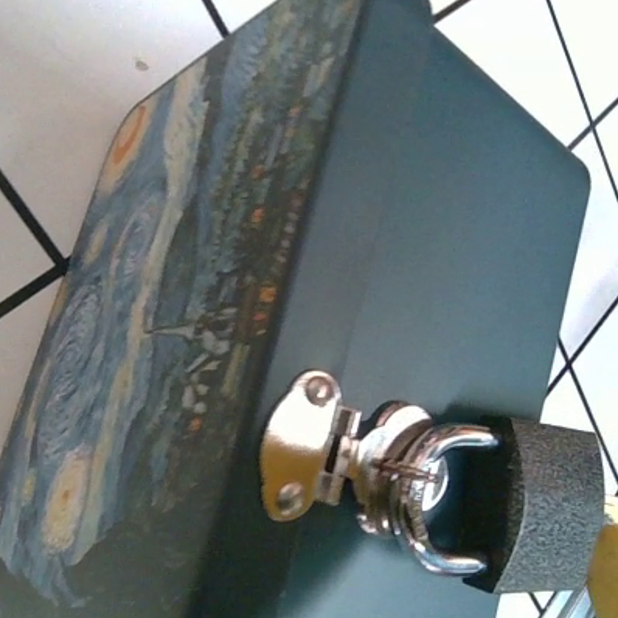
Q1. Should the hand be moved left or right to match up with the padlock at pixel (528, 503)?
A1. right

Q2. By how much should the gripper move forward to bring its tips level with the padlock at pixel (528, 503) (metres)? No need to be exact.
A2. 0.01

